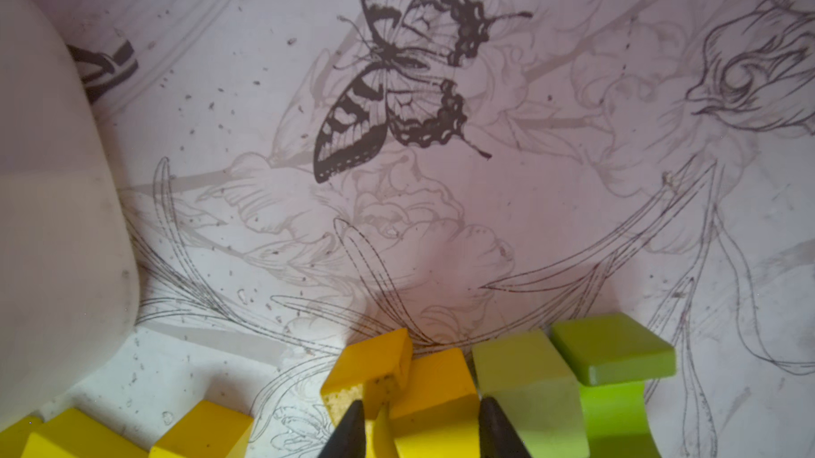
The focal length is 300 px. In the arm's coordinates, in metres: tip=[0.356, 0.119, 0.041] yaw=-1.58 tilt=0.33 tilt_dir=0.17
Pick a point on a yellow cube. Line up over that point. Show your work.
Yellow cube: at (437, 429)
Going straight down, the gripper lands at: (423, 418)
Error right in the picture ≈ 0.004 m
Error up in the picture ≈ -0.002 m
Picture right, in the arm's axes = (cos(yaw), sin(yaw)) = (cos(-1.58), sin(-1.58)) = (-0.009, -1.000)
Picture up, in the arm's axes = (-sin(yaw), cos(yaw)) = (1.000, -0.009)
Move = error right × picture right + error up × picture up = 0.004 × (-0.009, -1.000) + (-0.002) × (1.000, -0.009) = (-0.002, -0.004) m
New position = tip + move = (0.356, 0.119) + (-0.002, -0.004) = (0.354, 0.115) m
Distance to move = √((-0.002)² + (-0.004)²) = 0.004 m
Lined up before the move (within 0.02 m)? 0.004 < 0.02, so yes
